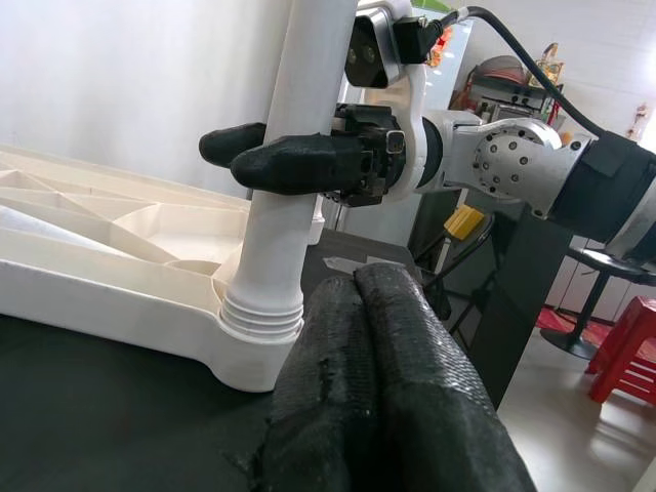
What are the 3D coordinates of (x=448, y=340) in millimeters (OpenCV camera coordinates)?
(19, 16, 67)

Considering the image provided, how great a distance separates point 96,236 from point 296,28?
256 millimetres

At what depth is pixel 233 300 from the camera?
26.6cm

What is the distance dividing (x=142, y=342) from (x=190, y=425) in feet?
0.260

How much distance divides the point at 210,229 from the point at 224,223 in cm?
1.8

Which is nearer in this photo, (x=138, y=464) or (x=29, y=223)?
(x=138, y=464)

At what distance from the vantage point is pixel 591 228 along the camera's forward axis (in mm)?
272

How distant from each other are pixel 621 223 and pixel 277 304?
0.722 feet

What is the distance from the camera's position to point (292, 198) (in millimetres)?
241

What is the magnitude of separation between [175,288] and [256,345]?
2.82 inches

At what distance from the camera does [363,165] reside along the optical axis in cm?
24.6

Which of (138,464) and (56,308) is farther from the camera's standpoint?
(56,308)

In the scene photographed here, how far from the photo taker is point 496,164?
0.947ft

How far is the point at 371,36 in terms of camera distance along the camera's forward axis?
0.756 feet

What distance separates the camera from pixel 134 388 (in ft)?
0.838

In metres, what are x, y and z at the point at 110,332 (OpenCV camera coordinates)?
(-0.154, 0.064, 0.291)

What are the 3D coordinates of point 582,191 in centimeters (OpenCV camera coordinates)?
(15.8, -3.2, 26.5)

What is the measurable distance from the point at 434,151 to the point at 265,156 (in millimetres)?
132

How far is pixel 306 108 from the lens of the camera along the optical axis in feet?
0.742

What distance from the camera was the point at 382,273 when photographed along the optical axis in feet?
0.287
